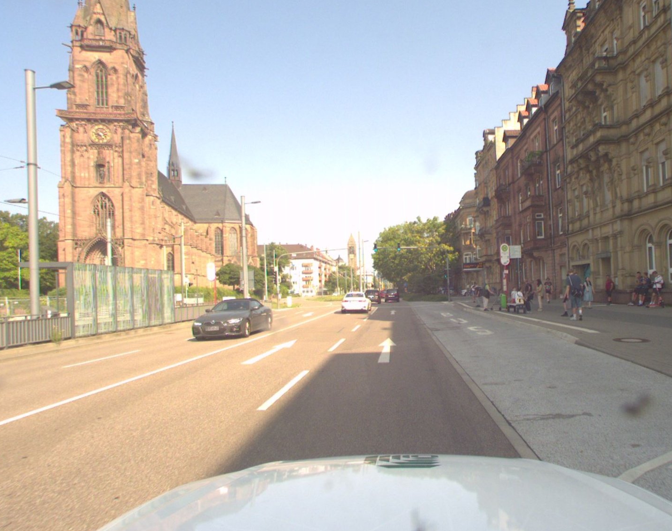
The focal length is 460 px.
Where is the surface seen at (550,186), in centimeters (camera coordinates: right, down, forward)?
(1757, -628, 3523)

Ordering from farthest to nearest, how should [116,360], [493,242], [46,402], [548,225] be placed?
[493,242]
[548,225]
[116,360]
[46,402]

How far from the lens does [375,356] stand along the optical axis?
34.7 ft

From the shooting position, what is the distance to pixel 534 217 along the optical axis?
120 feet

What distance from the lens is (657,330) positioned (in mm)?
10903

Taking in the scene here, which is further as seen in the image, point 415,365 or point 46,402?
point 415,365

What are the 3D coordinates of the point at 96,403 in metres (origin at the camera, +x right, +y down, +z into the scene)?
(-3.27, 1.91, 6.81)

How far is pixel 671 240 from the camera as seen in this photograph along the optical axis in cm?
2008

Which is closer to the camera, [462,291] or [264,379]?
[264,379]

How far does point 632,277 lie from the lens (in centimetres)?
2267

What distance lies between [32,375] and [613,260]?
2646cm

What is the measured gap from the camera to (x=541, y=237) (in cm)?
3630

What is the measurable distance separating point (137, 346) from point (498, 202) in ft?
143

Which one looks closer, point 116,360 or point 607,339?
point 607,339

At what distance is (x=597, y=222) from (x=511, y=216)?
21591mm

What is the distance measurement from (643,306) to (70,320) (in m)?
24.1

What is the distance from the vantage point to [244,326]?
54.2 feet

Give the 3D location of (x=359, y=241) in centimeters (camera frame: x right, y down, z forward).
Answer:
(393, -344, 6629)

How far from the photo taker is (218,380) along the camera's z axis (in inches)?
323

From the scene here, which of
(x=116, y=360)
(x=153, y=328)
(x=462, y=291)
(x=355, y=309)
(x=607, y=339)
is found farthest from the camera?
(x=462, y=291)

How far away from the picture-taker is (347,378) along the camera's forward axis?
25.9 feet

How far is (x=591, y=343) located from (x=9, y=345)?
631 inches

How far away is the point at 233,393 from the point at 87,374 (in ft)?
14.5
